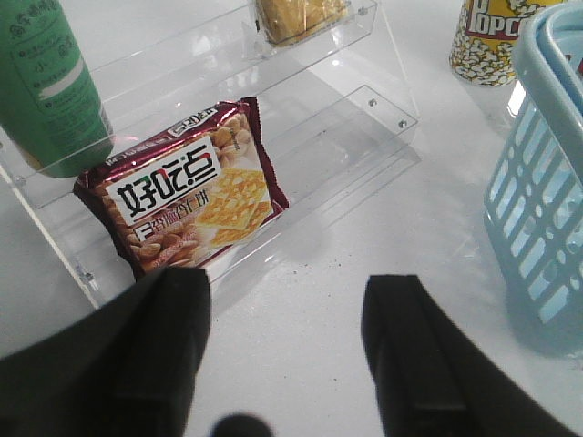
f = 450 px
- Compute the depth of point (x=265, y=25) in camera coordinates. Report lengths in centimetres.
- approximately 39.0 cm
- How far is point (x=199, y=236) from me, looking through this camera, in centimetres?
- approximately 35.7 cm
- Which is nearest the camera out of point (x=167, y=197) and point (x=140, y=381)?
- point (x=140, y=381)
- What is the distance between the camera and point (x=279, y=264), in centimetres?
- approximately 40.2 cm
- So how far away from us is point (x=66, y=76) in this picture, in centimetres?
- approximately 27.9 cm
- Please tell me the depth of point (x=565, y=159) as seen from the camera. Report lengths in centimetres.
- approximately 28.3 cm
